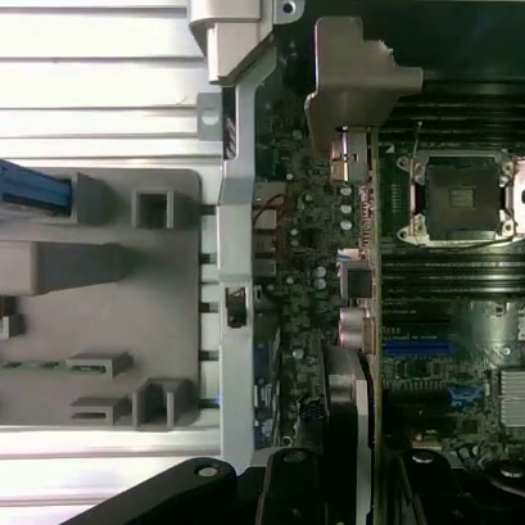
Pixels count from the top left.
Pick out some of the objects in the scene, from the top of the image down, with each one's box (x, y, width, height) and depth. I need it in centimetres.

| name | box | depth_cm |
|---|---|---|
| blue plastic part | [383, 340, 70, 17] | 39.9 |
| blue plastic part | [448, 386, 36, 22] | 39.3 |

